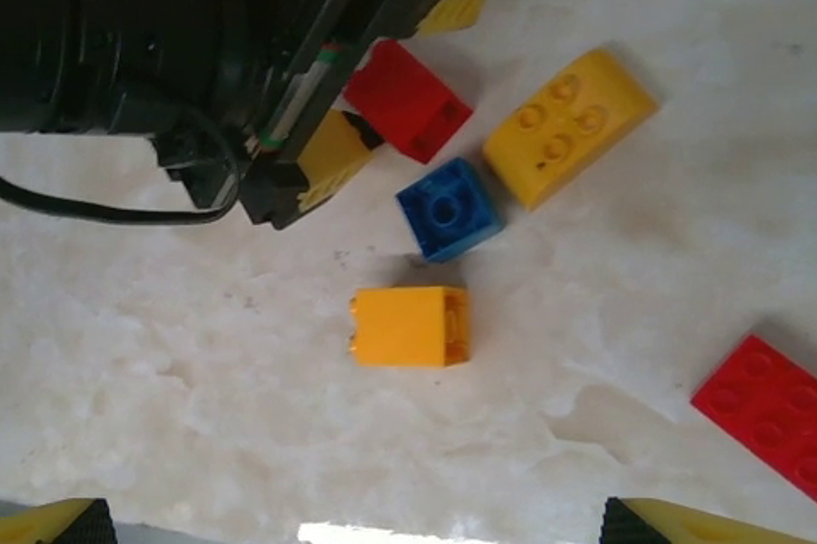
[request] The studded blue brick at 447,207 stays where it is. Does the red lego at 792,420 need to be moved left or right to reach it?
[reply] left
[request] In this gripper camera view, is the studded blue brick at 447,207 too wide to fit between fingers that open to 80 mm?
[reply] nope
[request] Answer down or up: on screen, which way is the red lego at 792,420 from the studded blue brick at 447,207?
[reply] down
